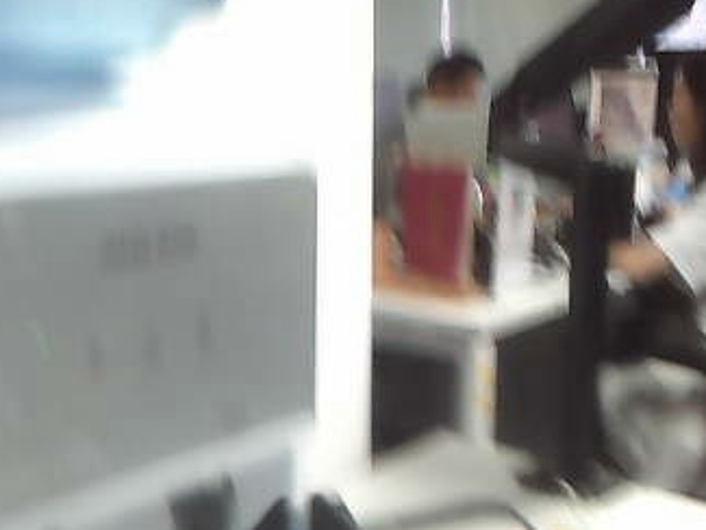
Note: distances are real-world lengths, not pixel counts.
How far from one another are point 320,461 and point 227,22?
0.429 m

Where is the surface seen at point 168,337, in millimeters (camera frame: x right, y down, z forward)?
(-89, 35, 470)

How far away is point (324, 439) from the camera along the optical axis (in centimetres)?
97.0

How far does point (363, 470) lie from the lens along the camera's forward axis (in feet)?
3.348

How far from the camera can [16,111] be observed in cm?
48.7

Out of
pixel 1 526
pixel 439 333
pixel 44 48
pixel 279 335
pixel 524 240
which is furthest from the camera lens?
pixel 524 240

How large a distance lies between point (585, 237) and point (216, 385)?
1.746 feet

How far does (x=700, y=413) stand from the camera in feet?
6.458

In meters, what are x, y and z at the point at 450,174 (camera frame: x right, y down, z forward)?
(0.164, -0.152, 1.676)

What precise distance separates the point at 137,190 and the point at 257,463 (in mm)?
177

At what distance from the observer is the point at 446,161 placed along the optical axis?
1.679 meters

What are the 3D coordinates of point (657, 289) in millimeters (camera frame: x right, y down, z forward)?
(616, 51, 2043)

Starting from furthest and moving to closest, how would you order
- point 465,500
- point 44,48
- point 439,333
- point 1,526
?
point 439,333
point 465,500
point 44,48
point 1,526

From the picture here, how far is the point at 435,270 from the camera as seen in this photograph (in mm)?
1719

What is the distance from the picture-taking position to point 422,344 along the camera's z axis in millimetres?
1550

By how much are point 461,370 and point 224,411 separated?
1.040 metres

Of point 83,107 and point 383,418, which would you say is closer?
point 83,107

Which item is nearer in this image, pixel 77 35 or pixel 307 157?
pixel 77 35

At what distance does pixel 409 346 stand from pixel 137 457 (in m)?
1.119

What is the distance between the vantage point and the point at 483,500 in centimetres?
95.4

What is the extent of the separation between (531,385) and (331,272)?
2.340 feet

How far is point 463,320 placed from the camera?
1520 millimetres

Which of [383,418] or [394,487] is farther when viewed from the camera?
[383,418]
